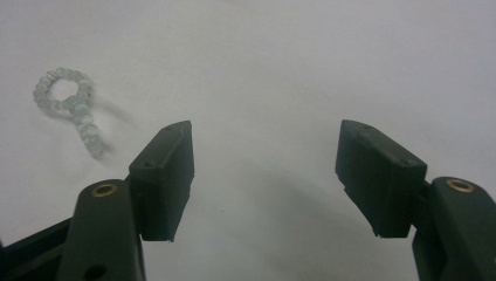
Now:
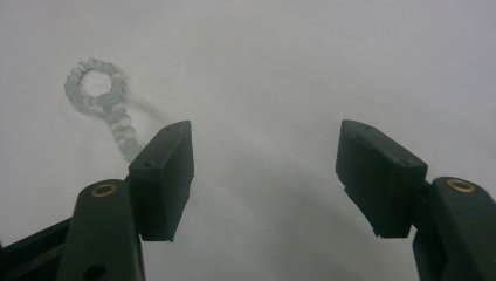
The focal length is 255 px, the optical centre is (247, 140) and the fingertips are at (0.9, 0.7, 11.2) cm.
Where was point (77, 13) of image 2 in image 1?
[46, 27]
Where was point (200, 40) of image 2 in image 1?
[162, 46]
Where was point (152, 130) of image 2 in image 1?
[116, 128]
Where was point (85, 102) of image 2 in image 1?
[53, 107]
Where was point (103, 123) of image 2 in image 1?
[71, 125]
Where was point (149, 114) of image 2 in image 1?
[114, 114]
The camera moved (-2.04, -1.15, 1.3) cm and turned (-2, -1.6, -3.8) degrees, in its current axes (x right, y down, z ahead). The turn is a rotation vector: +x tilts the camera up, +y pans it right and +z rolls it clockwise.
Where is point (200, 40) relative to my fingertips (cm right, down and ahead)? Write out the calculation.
Match in image 1: (162, 46)
Lens distortion: small
Without the rotation = (162, 46) rotated by (2, 1.6, 3.8) degrees = (175, 31)
Parallax in x = 175 − 200 = -25 px
Pixels from centre = 175 − 247 = -72 px
Depth = (focal length × move right − pixels from centre × move ahead) ÷ parallax = (255 × (-2.04) − (-72) × 1.3) ÷ (-25) = (-520.2 − (-93.6)) ÷ (-25) = -426.6 ÷ (-25) = 17.1 cm
Right of the camera = (x − centre x) × depth ÷ focal length = (200 − 247) × 17.1 ÷ 255 = -3.2 cm
Down from the camera = (y − centre y) × depth ÷ focal length = (40 − 140) × 17.1 ÷ 255 = -6.7 cm
From the fingertips = (right, down, depth) − fingertips = (-3.2, -6.7, 17.1) − (0.9, 0.7, 11.2) = (-4.1, -7.4, 5.9) cm
Between the fingers? no
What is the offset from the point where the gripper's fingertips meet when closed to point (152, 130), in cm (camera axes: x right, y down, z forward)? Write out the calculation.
Match in image 1: (116, 128)
Lens distortion: small
Without the rotation = (116, 128) rotated by (2, 1.6, 3.8) degrees = (126, 111)
Parallax in x = 126 − 152 = -26 px
Pixels from centre = 126 − 247 = -121 px
Depth = (focal length × move right − pixels from centre × move ahead) ÷ parallax = (255 × (-2.04) − (-121) × 1.3) ÷ (-26) = (-520.2 − (-157.3)) ÷ (-26) = -362.9 ÷ (-26) = 14.0 cm
Right of the camera = (x − centre x) × depth ÷ focal length = (152 − 247) × 14.0 ÷ 255 = -5.2 cm
Down from the camera = (y − centre y) × depth ÷ focal length = (130 − 140) × 14.0 ÷ 255 = -0.5 cm
From the fingertips = (right, down, depth) − fingertips = (-5.2, -0.5, 14.0) − (0.9, 0.7, 11.2) = (-6.1, -1.2, 2.8) cm
Between the fingers? no
